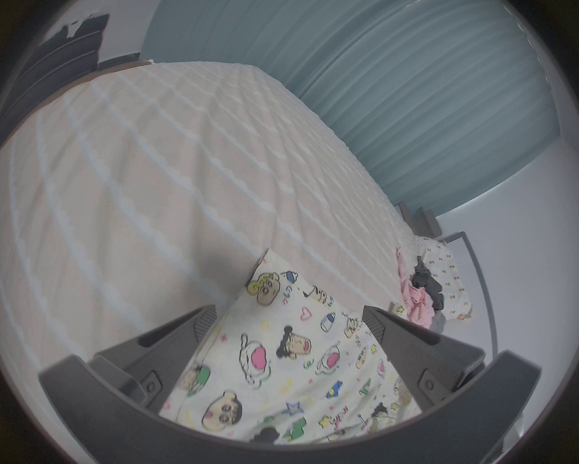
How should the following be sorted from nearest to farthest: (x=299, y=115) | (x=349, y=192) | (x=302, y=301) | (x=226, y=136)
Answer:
(x=302, y=301) → (x=226, y=136) → (x=349, y=192) → (x=299, y=115)

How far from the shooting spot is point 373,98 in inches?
29.29

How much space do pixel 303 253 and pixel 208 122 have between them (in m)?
0.32

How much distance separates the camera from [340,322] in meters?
0.25

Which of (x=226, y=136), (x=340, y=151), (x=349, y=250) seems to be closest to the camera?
(x=226, y=136)

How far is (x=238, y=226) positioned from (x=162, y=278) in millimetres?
116

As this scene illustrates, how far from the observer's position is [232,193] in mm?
229

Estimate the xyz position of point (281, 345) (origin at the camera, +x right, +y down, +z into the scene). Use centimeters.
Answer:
(-0.9, 14.7, 17.5)

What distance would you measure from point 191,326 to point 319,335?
0.704 ft

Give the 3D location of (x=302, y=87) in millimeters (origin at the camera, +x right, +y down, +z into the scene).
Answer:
(88, -954, 807)

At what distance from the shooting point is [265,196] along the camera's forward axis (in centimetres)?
26.7

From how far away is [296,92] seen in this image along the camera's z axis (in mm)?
838

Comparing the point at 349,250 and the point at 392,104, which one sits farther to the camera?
the point at 392,104

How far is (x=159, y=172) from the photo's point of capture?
16.7 cm

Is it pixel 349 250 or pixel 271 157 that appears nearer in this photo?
pixel 271 157

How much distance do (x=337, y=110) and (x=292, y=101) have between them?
42.8cm

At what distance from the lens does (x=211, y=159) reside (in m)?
0.23

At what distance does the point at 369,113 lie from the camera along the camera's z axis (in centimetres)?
83.0

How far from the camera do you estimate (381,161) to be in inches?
41.81

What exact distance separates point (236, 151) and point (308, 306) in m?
0.30

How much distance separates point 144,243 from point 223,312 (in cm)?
11.5

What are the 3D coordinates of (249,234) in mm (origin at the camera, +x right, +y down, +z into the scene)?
(-56, 4, 219)
